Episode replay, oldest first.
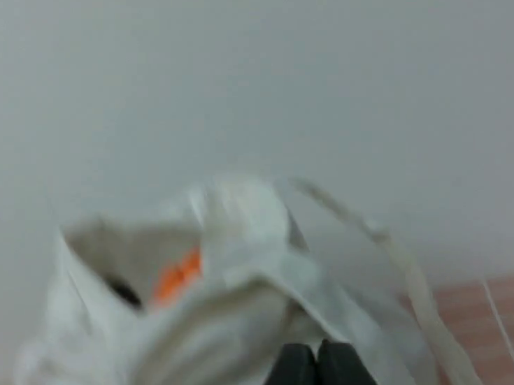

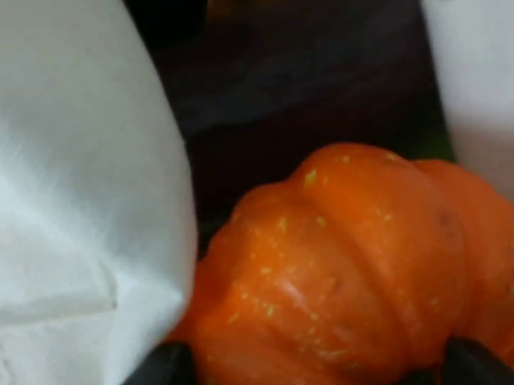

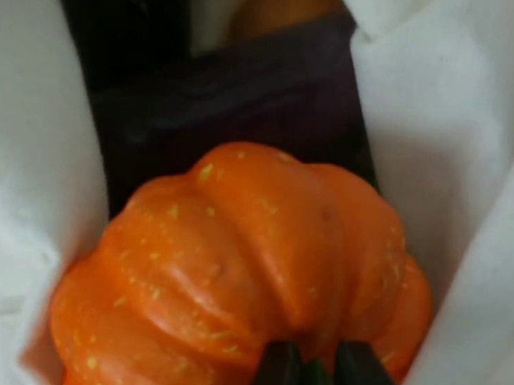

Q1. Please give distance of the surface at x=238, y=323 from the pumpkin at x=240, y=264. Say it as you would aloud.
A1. One centimetre

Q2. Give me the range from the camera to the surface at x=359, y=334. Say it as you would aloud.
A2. Twelve centimetres

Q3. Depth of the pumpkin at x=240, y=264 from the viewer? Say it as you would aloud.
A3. Eleven centimetres

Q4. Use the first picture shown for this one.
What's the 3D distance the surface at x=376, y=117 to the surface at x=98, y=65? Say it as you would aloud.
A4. Twenty-four centimetres

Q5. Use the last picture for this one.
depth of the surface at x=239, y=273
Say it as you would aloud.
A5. Eleven centimetres

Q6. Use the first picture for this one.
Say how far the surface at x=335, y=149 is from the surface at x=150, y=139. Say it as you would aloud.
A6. Sixteen centimetres

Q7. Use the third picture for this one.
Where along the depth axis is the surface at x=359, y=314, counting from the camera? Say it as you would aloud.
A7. Twelve centimetres

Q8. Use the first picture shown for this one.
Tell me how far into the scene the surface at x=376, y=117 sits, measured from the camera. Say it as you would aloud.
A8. Fifty-four centimetres

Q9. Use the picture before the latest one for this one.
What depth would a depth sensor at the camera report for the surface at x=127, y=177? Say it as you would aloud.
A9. Eleven centimetres

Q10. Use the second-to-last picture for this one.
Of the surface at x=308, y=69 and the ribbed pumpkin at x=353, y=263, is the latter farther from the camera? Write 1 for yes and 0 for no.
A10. 0

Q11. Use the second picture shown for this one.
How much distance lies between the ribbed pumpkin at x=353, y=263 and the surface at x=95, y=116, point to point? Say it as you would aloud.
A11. Five centimetres

